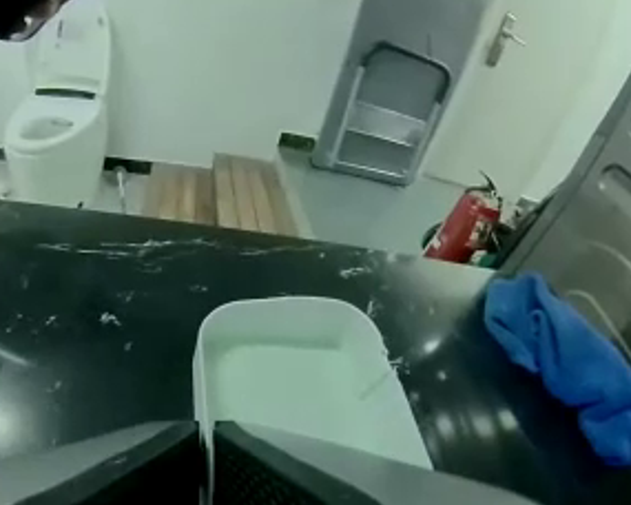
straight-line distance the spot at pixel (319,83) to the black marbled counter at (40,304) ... 74.1 inches.
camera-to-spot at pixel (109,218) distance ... 6.7 inches.
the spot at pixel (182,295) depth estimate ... 6.1 inches.
